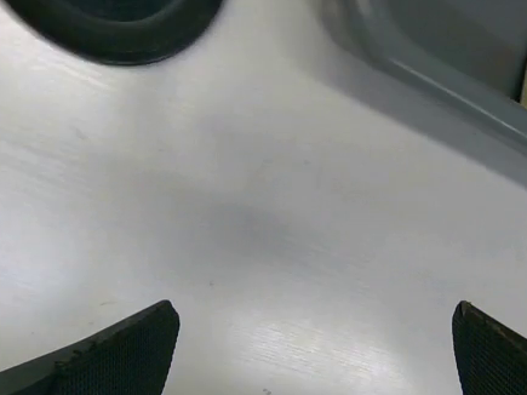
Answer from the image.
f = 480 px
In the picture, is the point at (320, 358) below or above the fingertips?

below

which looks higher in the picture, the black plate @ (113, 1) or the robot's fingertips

the black plate @ (113, 1)

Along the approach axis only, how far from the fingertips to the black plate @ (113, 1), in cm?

23.2 centimetres

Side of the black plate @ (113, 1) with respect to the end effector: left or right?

left

